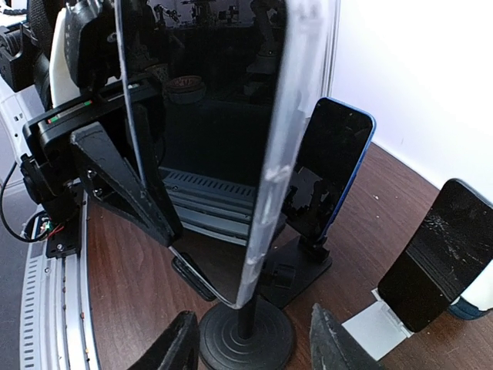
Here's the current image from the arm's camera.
Measured left/right from the fingertips, the dark phone at (449, 250) sits 16.1 centimeters right.
The horizontal and vertical correction to target the blue-edged phone at (340, 131) is 8.6 centimeters right and 3.6 centimeters up.
From the end effector fingertips to the black stand at (250, 337) it is 21.0 centimeters.
The gripper's remaining advance to be level with the dark phone at (449, 250) is 6.9 centimeters.
